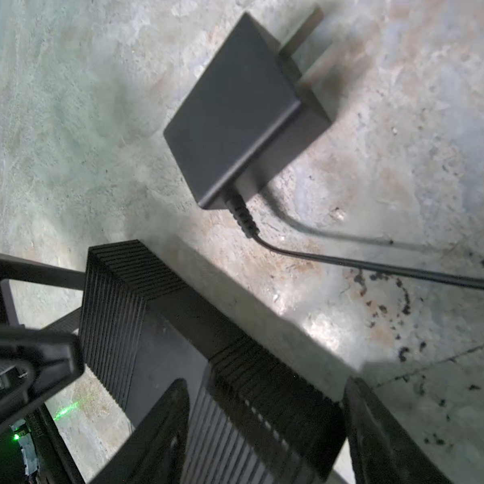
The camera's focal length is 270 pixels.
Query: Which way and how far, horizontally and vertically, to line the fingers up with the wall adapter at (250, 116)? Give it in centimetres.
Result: 0.3 left, then 8.1 up
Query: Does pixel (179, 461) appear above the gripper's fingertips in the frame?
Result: no
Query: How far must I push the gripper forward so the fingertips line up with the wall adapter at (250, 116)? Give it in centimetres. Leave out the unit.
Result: 2.6
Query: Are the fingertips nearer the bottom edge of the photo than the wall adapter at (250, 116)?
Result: yes
